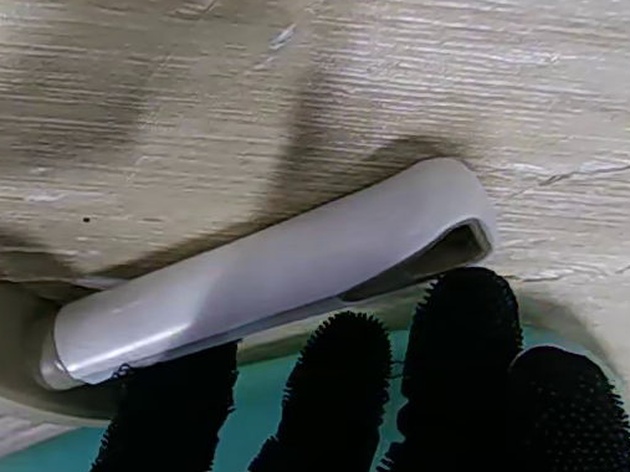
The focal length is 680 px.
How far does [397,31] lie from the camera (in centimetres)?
9.2

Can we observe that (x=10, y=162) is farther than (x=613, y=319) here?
No

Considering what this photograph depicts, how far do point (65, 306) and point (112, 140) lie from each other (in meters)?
0.046

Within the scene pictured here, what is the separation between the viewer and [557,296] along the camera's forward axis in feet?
0.555

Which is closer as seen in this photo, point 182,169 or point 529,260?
point 182,169

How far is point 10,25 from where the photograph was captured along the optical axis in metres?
0.083

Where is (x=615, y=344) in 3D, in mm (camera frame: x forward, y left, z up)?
(200, -81, -30)

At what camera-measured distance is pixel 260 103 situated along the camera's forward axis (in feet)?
0.332

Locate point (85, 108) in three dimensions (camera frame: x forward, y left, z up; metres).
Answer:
(0.097, 0.034, 0.019)

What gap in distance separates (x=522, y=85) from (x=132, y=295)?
0.073 m

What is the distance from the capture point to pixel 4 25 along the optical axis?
0.083 meters

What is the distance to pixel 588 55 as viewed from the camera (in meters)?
0.099

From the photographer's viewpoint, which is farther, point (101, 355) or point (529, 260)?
point (529, 260)

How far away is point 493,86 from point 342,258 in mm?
35

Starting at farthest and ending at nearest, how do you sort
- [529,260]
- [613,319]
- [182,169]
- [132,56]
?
[613,319]
[529,260]
[182,169]
[132,56]

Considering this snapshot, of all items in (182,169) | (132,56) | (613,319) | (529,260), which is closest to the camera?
(132,56)

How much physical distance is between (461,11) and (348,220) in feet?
0.126

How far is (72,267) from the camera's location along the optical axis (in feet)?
0.441

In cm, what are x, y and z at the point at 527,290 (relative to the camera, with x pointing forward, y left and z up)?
(16.4, -4.7, -1.3)

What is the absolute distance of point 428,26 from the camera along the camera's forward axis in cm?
9.2

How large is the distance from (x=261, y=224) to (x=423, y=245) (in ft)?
0.101

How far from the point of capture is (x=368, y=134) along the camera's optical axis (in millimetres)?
110

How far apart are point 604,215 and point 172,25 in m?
0.092
